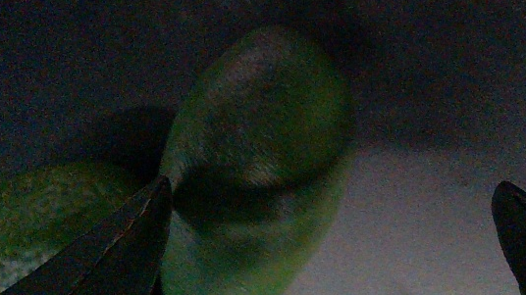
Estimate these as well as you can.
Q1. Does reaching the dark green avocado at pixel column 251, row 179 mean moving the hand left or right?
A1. Left

